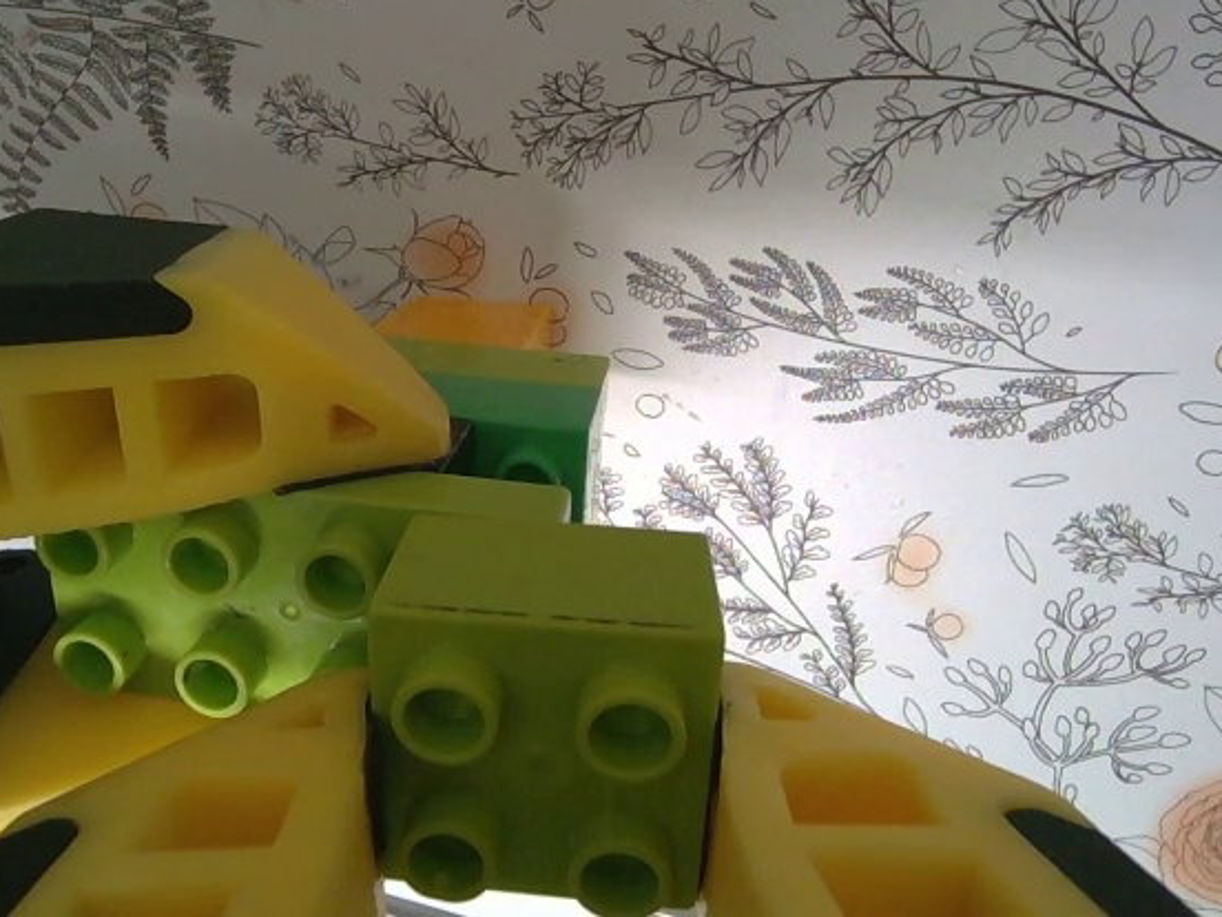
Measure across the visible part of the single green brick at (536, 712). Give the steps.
Actual span: about 3.1 cm
Edge pixels: (369, 697), (715, 729)
Apparent span = sqrt((715 - 369)^2 + (729 - 697)^2) = 347 px
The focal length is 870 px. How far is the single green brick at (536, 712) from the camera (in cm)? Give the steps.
Distance = focal length * actual span / apparent span = 870 * 3.1 / 347 = 7.8 cm
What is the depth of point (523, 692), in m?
0.08
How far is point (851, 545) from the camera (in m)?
0.20
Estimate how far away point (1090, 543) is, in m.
0.19
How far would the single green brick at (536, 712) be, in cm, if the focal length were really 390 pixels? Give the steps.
Distance = focal length * actual span / apparent span = 390 * 3.1 / 347 = 3.5 cm
